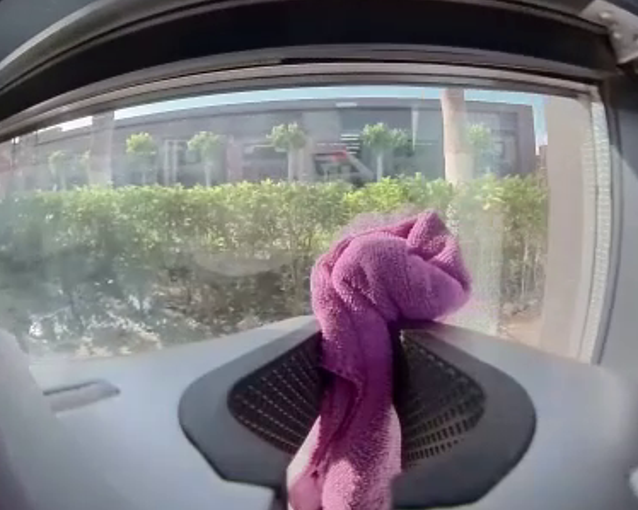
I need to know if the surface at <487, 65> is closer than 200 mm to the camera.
yes
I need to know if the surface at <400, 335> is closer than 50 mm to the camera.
no
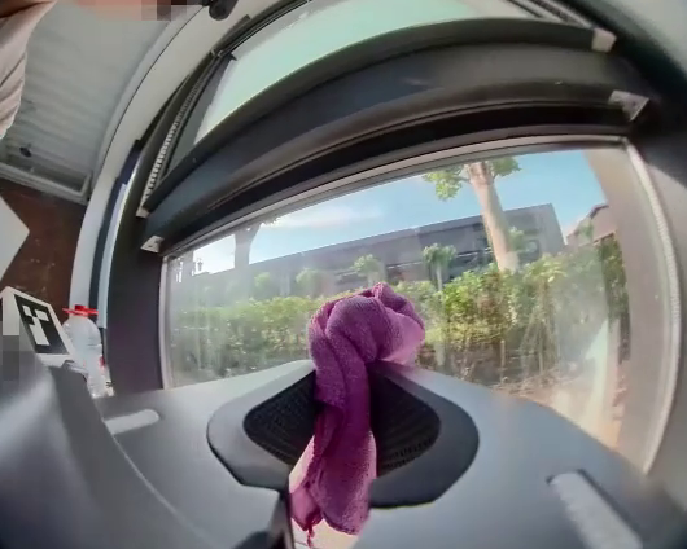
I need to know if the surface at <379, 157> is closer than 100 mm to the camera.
no
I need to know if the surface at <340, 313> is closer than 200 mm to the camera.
yes
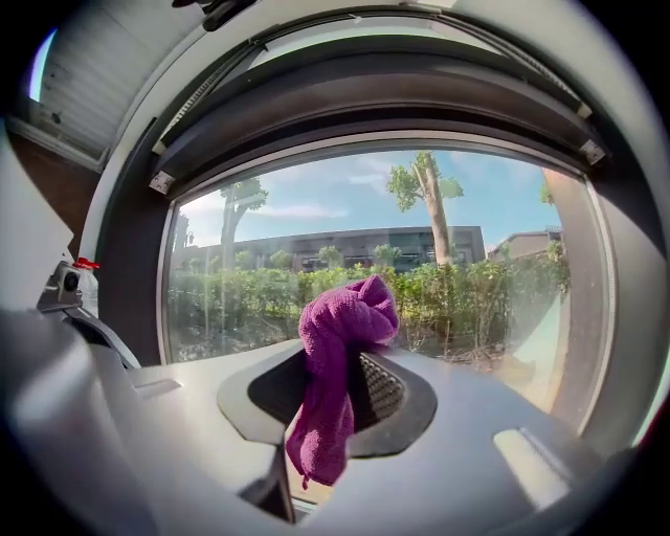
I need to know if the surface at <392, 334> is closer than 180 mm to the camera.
yes
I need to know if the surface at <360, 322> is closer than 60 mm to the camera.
no
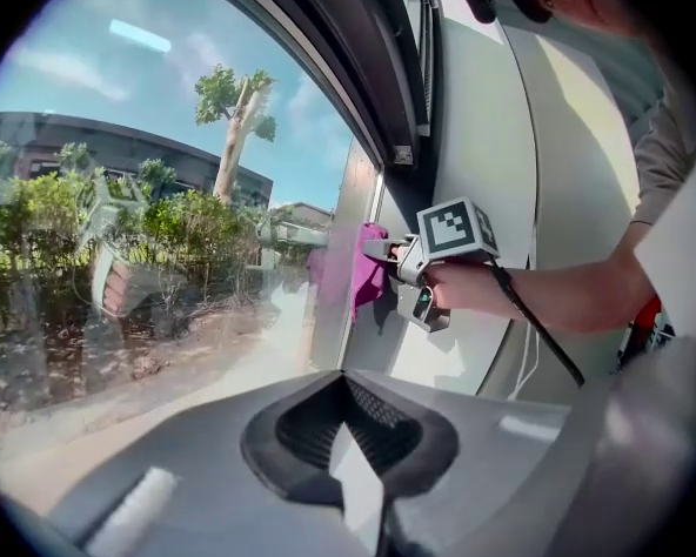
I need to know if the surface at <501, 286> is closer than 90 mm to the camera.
no
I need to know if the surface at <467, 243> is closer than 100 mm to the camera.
no
